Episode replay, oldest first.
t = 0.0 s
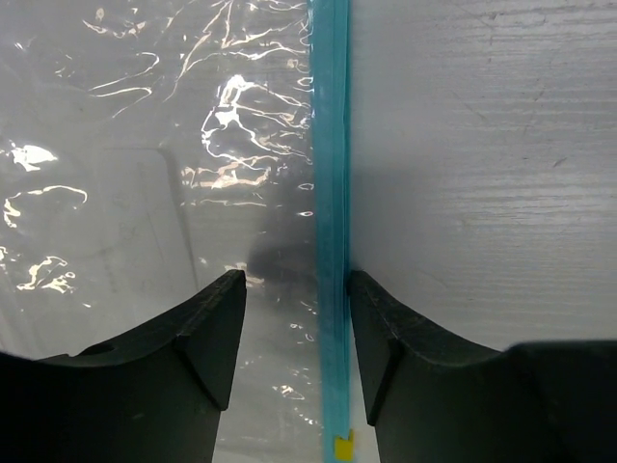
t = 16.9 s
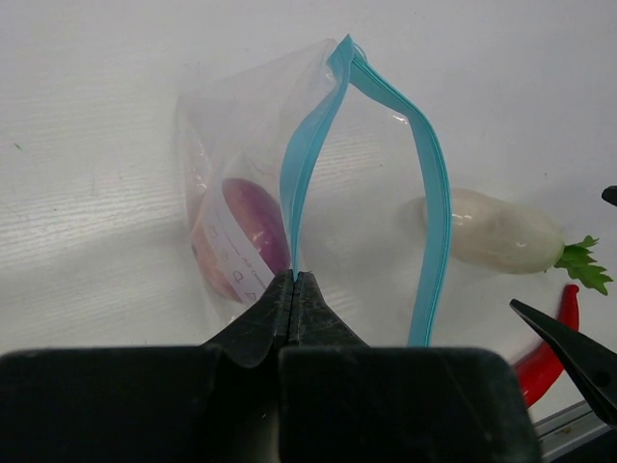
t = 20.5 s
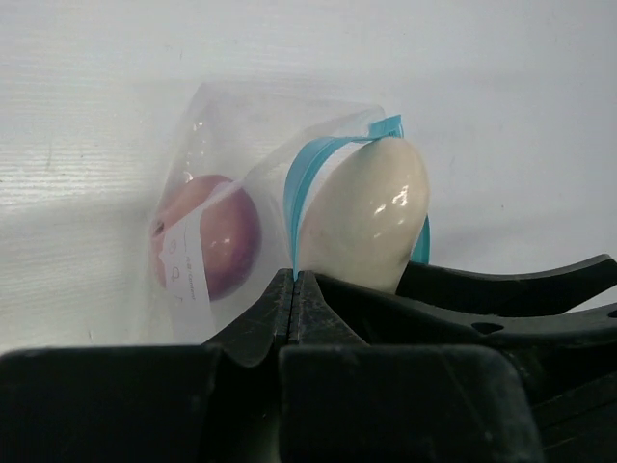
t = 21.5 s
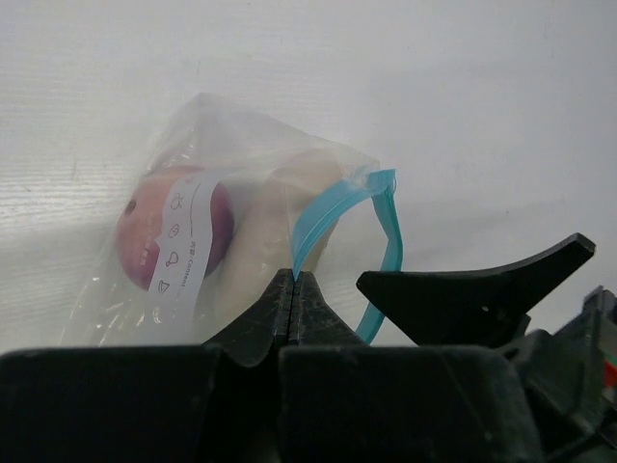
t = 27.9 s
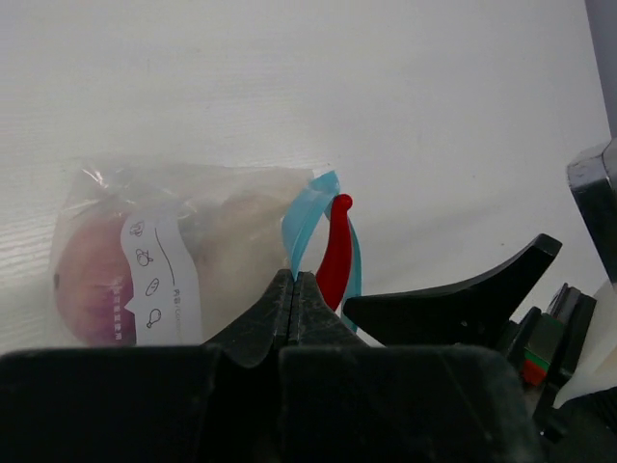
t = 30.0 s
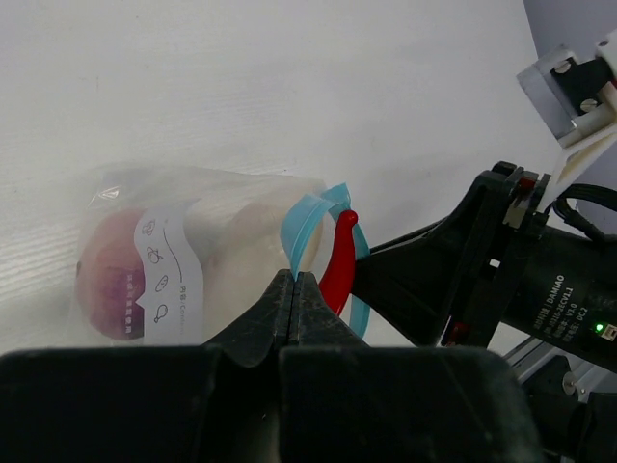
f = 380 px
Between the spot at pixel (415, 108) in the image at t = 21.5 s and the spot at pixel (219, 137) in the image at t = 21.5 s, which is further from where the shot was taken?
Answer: Of the two, the spot at pixel (219, 137) in the image at t = 21.5 s and the spot at pixel (415, 108) in the image at t = 21.5 s, the farther is the spot at pixel (415, 108) in the image at t = 21.5 s.
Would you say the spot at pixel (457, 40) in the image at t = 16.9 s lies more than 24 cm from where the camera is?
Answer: Yes.
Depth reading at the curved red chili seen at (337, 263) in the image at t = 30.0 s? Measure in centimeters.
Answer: The distance from the camera to the curved red chili seen at (337, 263) in the image at t = 30.0 s is 21.9 cm.
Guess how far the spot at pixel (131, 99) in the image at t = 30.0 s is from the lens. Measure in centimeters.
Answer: The distance between the lens and the spot at pixel (131, 99) in the image at t = 30.0 s is 28.6 cm.
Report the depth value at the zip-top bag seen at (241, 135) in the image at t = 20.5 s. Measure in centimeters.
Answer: The depth of the zip-top bag seen at (241, 135) in the image at t = 20.5 s is 27.5 cm.
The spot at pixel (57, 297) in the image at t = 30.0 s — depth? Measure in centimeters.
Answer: The z-distance from the camera to the spot at pixel (57, 297) in the image at t = 30.0 s is 25.2 cm.
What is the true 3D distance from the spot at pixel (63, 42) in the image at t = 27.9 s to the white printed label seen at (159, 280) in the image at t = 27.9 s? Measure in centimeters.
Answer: Between the spot at pixel (63, 42) in the image at t = 27.9 s and the white printed label seen at (159, 280) in the image at t = 27.9 s, the distance is 17.6 cm.
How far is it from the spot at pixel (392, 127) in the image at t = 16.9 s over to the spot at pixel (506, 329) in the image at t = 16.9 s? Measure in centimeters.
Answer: The spot at pixel (392, 127) in the image at t = 16.9 s and the spot at pixel (506, 329) in the image at t = 16.9 s sit about 21.6 cm from each other.
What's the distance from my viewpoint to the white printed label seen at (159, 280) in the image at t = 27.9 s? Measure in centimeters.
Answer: The camera depth at the white printed label seen at (159, 280) in the image at t = 27.9 s is 21.7 cm.
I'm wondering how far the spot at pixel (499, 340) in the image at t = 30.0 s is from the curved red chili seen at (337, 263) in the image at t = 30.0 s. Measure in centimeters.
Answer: From the curved red chili seen at (337, 263) in the image at t = 30.0 s to the spot at pixel (499, 340) in the image at t = 30.0 s it is 33.7 cm.
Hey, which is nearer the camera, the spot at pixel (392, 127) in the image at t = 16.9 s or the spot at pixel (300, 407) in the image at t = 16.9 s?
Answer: Checking the spot at pixel (392, 127) in the image at t = 16.9 s against the spot at pixel (300, 407) in the image at t = 16.9 s, the one with less depth is the spot at pixel (300, 407) in the image at t = 16.9 s.
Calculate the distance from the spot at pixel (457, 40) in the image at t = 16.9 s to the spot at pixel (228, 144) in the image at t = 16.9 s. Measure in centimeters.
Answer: The segment joining the spot at pixel (457, 40) in the image at t = 16.9 s and the spot at pixel (228, 144) in the image at t = 16.9 s has a length of 22.4 cm.
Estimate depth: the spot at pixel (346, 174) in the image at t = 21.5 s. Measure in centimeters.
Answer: Judging by eye, the spot at pixel (346, 174) in the image at t = 21.5 s is 31.4 cm from the camera.
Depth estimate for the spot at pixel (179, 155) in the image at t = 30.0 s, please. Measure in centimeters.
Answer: The distance from the camera to the spot at pixel (179, 155) in the image at t = 30.0 s is 30.0 cm.
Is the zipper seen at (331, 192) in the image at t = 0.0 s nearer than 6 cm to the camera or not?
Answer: No.
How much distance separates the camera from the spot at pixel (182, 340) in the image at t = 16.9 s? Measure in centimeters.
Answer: Along the camera's viewing axis, the spot at pixel (182, 340) in the image at t = 16.9 s is 27.3 cm out.
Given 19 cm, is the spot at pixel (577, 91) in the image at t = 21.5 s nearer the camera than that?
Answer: No.
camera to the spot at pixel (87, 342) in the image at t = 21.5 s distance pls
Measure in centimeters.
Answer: The camera sees the spot at pixel (87, 342) in the image at t = 21.5 s at a depth of 24.8 cm.
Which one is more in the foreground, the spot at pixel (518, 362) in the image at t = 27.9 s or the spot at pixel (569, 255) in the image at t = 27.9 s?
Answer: For the spot at pixel (518, 362) in the image at t = 27.9 s versus the spot at pixel (569, 255) in the image at t = 27.9 s, closer to the camera is the spot at pixel (518, 362) in the image at t = 27.9 s.
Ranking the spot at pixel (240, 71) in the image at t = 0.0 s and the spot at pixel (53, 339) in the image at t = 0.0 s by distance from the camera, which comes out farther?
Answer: Of the spot at pixel (240, 71) in the image at t = 0.0 s and the spot at pixel (53, 339) in the image at t = 0.0 s, the one sitting further away is the spot at pixel (53, 339) in the image at t = 0.0 s.
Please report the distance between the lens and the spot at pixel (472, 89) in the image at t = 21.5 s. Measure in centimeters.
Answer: From where the picture was taken, the spot at pixel (472, 89) in the image at t = 21.5 s is about 37.1 cm away.
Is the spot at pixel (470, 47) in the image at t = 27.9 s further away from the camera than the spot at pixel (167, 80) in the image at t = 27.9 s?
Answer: Yes.
